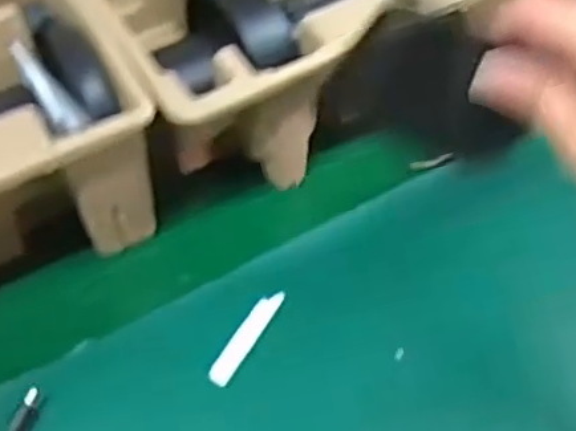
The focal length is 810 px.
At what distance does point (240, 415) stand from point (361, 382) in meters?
0.071

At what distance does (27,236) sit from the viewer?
0.451m

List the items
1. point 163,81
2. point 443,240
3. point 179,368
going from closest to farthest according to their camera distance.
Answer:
1. point 163,81
2. point 179,368
3. point 443,240

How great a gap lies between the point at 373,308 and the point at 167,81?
6.99 inches

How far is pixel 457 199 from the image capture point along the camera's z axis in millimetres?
480

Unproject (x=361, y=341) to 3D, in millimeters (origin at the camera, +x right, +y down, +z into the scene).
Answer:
(42, 72, 462)

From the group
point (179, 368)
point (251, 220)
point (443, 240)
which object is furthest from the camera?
point (251, 220)

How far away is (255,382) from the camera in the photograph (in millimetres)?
440

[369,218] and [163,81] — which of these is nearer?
[163,81]

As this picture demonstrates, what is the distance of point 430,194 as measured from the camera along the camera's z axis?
0.481 m

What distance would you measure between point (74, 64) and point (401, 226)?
0.667 ft

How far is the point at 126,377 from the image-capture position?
16.31 inches

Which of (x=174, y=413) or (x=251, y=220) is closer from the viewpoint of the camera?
(x=174, y=413)

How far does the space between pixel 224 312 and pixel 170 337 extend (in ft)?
0.109

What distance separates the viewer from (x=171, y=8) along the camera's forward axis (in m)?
0.473

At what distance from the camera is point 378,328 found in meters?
0.465

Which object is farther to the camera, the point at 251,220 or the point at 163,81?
the point at 251,220

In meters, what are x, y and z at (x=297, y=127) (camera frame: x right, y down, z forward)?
(0.006, -0.048, 0.445)

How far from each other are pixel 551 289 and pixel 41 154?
0.945 feet

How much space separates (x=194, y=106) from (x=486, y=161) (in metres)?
0.190

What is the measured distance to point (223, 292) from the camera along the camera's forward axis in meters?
0.448

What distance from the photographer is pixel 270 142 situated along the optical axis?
459 millimetres

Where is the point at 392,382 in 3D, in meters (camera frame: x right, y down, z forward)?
(0.059, 0.095, 0.459)
